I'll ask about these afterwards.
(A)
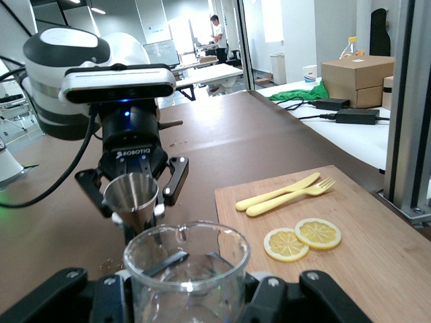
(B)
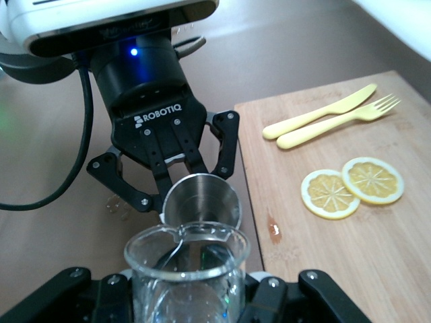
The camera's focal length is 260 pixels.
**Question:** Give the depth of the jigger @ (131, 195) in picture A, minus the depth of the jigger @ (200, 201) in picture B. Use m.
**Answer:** 0.060 meters

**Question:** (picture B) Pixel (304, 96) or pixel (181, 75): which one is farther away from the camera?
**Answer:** pixel (304, 96)

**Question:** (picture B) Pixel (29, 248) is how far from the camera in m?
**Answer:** 0.332 meters

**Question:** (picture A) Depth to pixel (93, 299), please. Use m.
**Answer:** 0.099 meters

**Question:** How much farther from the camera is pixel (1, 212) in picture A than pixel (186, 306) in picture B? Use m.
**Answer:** 0.533 meters

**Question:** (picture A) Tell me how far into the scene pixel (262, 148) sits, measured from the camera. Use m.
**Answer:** 0.690 meters

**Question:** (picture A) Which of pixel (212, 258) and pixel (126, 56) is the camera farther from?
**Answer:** pixel (126, 56)

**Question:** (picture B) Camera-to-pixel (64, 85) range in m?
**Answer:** 0.609 meters

